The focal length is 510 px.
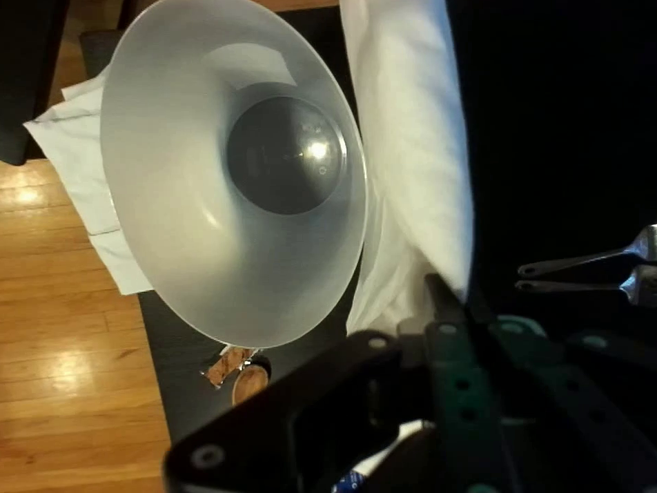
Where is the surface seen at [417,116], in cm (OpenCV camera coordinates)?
(2.9, -4.2, 16.0)

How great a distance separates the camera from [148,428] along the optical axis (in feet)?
5.457

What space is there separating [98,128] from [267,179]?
0.710 feet

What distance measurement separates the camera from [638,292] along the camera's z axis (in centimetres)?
70.2

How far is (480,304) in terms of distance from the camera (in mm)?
142

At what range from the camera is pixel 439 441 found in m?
0.082

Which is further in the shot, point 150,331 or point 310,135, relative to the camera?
point 150,331

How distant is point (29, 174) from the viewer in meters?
1.455

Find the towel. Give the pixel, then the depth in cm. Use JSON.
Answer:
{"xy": [417, 129], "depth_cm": 16.1}

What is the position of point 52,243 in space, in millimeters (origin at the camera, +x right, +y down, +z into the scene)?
(-787, -9, 1502)

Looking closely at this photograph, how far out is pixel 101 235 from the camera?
2.288 ft

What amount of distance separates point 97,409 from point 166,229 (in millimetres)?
1430

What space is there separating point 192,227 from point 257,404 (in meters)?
0.447

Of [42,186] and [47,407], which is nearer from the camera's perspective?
[42,186]

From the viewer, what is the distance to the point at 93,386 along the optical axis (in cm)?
162.3

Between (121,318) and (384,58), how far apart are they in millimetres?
1562

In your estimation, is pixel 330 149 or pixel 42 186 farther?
pixel 42 186

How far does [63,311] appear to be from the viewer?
1.557m
